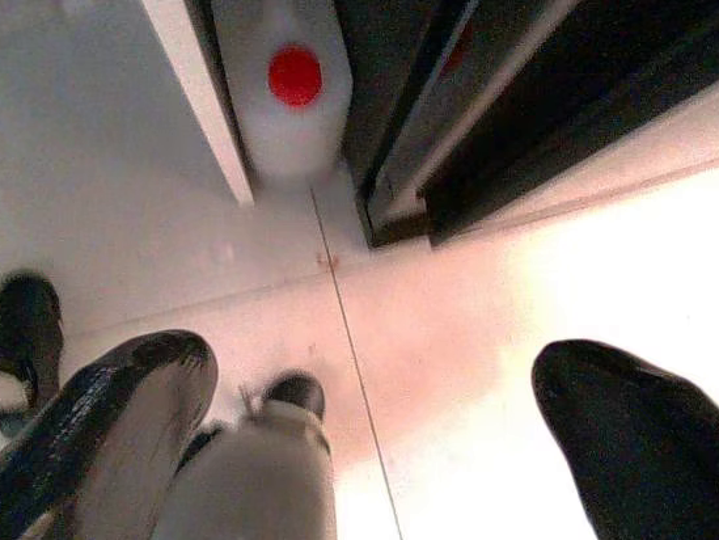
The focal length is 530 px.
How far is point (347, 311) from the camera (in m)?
0.62
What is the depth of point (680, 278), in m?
0.64
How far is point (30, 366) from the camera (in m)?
0.56
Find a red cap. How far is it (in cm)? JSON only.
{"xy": [288, 88], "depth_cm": 40.9}
